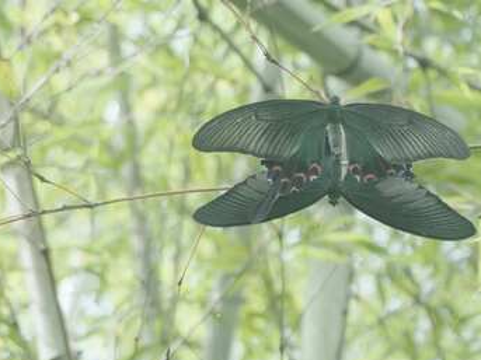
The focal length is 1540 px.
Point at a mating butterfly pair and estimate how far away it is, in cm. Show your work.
Position in the image: (334, 163)
Edges: (194, 146), (466, 157)
Size in the image = √((466 − 194)² + (157 − 146)²) = 272 px
Physical size ≈ 9.6 cm
Distance = focal length × physical size ÷ size in the image = 1540 × 9.6 ÷ 272 = 54.4 cm
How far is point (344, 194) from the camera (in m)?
0.531
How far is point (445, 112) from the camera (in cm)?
93.5
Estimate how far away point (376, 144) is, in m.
0.546
